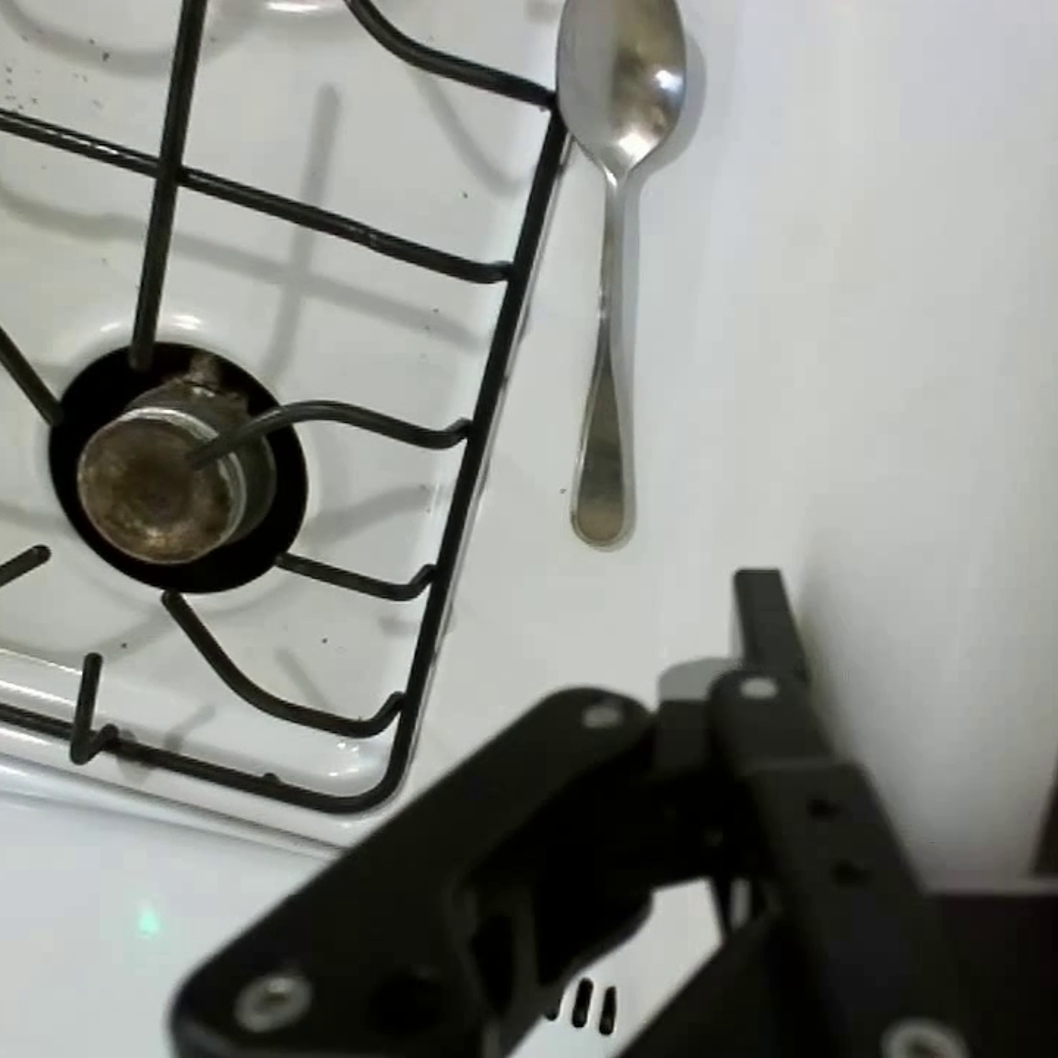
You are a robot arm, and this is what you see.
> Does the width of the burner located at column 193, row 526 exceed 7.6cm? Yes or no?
Yes.
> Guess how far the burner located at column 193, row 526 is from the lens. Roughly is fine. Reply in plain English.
Depth: 41cm.
